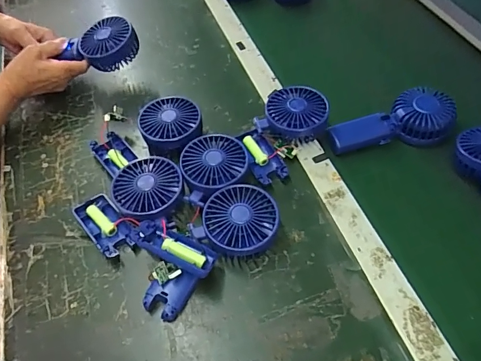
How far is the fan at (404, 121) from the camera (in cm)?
56.6
